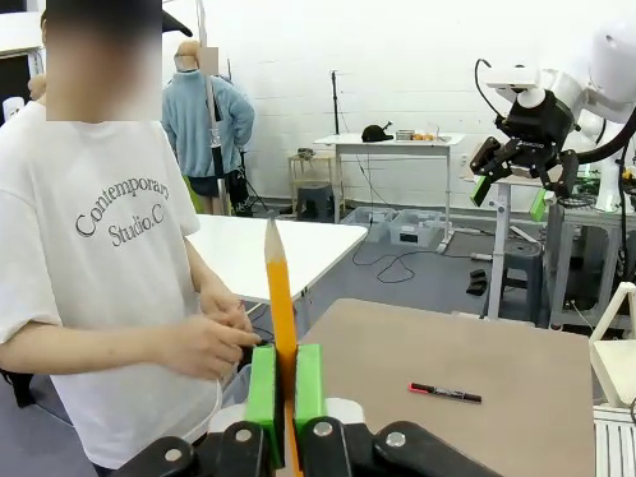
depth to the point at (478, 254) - 349 centimeters.
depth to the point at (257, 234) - 162 centimeters.
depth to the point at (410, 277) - 328 centimeters.
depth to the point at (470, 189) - 418 centimeters.
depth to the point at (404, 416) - 73 centimeters.
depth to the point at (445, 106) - 398 centimeters.
